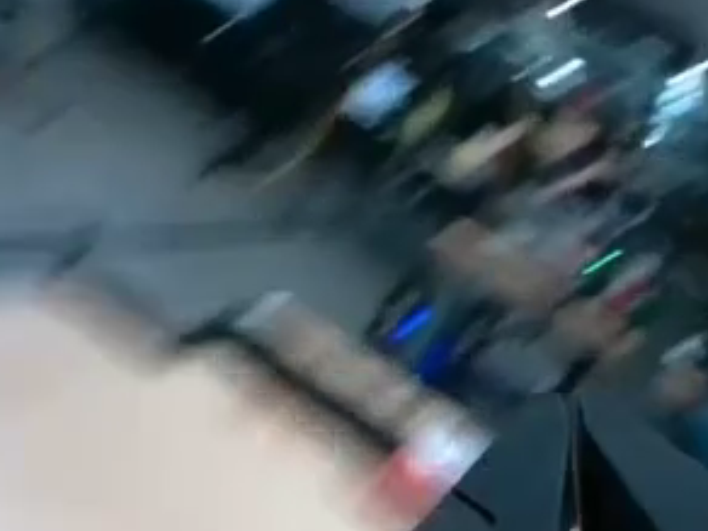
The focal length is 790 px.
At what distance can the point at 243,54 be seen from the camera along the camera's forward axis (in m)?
3.683

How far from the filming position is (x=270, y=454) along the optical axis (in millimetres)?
649

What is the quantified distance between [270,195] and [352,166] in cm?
39.5

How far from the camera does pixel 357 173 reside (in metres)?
3.631

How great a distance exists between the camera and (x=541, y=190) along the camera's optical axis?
3.430m

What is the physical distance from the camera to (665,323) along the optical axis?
309.0 centimetres

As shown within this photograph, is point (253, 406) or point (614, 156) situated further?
point (614, 156)

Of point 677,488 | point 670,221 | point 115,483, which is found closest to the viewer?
point 677,488

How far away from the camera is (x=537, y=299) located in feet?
10.570

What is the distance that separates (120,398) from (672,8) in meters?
3.377

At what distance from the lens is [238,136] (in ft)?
12.228

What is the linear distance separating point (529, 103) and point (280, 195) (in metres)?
1.201

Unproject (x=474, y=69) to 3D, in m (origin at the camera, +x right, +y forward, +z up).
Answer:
(0.544, 3.502, 0.877)

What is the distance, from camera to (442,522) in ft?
0.223

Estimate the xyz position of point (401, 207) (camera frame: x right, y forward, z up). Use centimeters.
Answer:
(22.8, 360.7, 26.3)

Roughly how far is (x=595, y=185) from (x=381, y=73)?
107.8 cm

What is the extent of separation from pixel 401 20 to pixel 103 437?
10.650 ft

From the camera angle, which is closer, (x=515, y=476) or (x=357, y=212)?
(x=515, y=476)

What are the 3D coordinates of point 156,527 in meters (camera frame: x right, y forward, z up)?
(-0.118, 0.506, -0.162)

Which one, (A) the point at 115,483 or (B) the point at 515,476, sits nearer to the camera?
(B) the point at 515,476

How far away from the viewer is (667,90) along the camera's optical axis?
3.324m

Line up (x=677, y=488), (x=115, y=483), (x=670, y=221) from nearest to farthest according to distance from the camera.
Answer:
1. (x=677, y=488)
2. (x=115, y=483)
3. (x=670, y=221)

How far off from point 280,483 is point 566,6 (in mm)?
3253
